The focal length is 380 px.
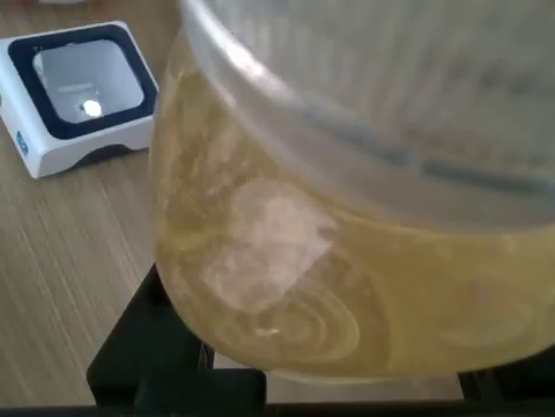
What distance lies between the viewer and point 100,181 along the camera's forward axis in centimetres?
34.8

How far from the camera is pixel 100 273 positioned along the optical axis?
1.071 ft

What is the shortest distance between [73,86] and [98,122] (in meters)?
0.035

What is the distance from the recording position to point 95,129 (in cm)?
29.9

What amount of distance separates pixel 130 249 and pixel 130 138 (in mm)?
100

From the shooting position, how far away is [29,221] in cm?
30.9

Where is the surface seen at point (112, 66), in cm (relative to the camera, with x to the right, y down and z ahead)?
(-13.8, -11.9, 31.8)

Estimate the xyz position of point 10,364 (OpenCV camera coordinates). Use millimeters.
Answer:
(-194, 113, 278)

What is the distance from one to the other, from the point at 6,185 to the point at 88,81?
10.7cm

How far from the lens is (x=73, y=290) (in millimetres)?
312

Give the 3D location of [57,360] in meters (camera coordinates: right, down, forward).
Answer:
(-0.169, 0.117, 0.293)

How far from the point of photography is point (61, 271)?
1.023 ft

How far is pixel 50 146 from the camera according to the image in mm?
283

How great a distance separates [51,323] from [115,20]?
0.310 m

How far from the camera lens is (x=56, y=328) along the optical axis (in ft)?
0.980

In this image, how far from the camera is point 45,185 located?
0.323m

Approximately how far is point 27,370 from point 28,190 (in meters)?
0.140

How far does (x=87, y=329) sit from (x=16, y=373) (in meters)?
0.052

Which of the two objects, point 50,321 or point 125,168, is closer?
point 50,321

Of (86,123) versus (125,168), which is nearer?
(86,123)
